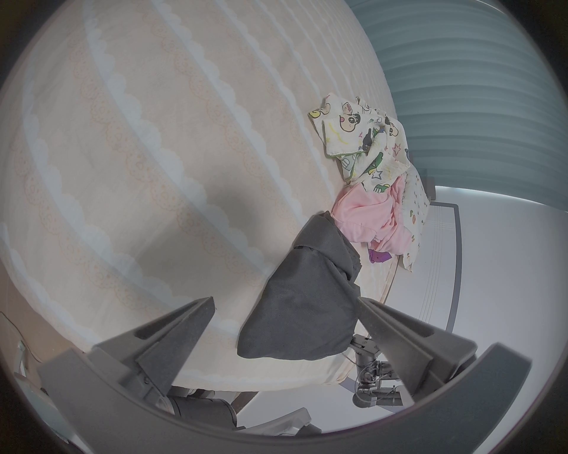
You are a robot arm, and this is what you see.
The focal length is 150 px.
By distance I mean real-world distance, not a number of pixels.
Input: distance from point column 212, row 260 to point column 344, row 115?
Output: 25.3 cm
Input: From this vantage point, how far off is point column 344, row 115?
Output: 18.6 cm
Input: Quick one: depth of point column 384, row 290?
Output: 74.5 cm
